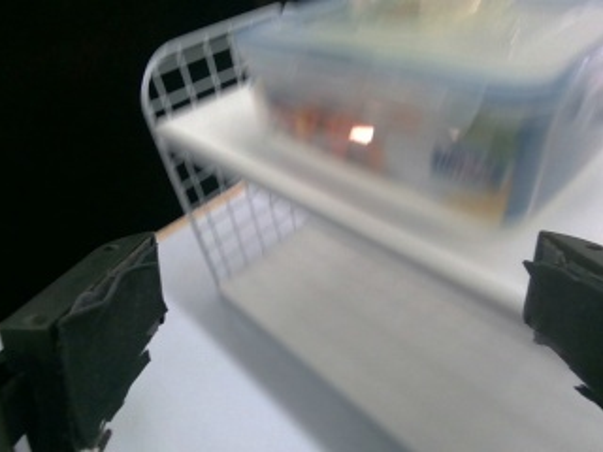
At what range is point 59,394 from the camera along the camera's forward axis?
0.207ft

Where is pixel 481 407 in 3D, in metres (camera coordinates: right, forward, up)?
(0.133, 0.299, -0.134)

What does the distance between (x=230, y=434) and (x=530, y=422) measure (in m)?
0.226

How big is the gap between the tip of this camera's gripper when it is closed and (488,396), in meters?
0.262

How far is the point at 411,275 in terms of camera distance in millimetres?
408

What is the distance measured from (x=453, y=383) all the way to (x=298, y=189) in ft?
0.685

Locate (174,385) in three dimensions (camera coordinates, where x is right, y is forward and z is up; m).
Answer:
(-0.116, 0.376, -0.146)

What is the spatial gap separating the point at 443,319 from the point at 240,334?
0.194m

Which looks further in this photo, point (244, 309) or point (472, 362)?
point (244, 309)

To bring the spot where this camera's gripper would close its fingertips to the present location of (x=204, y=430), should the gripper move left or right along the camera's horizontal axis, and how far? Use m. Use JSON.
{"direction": "left", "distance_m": 0.091}

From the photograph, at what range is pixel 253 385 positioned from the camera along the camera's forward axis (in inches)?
14.27

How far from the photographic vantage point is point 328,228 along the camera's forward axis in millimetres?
486

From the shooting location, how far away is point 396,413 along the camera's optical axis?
1.008ft

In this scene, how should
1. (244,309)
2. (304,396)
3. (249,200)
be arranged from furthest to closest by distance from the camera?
(249,200) > (244,309) > (304,396)

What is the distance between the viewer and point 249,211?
537mm

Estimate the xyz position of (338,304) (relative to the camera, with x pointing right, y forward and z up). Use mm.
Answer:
(36, 398, -76)

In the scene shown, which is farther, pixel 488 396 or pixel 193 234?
pixel 193 234

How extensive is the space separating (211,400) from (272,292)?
117 millimetres

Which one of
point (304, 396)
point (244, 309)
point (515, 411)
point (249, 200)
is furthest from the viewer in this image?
point (249, 200)

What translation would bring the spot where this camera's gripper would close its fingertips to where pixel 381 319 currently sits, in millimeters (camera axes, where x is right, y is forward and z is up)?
(63, 263, -79)

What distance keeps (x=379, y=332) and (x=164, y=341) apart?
215mm

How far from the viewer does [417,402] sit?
0.311 m

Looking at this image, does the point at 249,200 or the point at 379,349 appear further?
the point at 249,200

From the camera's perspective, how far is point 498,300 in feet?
0.520

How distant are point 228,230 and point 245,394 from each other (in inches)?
8.74

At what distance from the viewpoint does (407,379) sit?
0.326 metres
